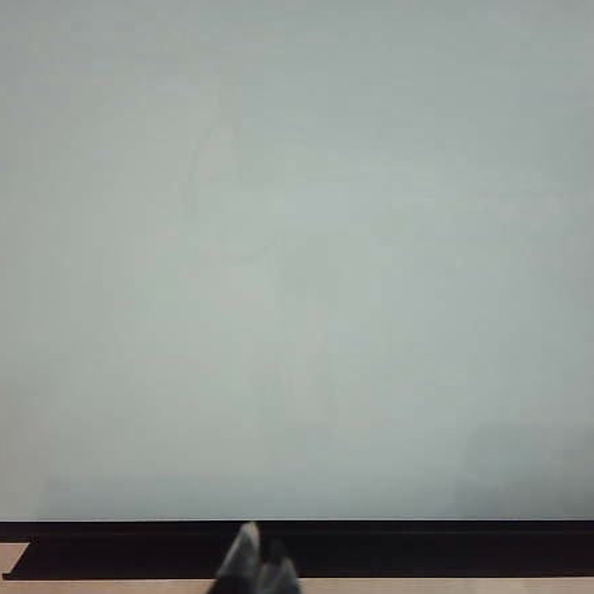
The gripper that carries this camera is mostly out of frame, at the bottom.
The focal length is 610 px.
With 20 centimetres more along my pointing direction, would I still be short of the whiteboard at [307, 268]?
yes
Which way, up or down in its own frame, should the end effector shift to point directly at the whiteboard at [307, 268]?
down
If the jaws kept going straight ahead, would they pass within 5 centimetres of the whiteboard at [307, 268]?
no
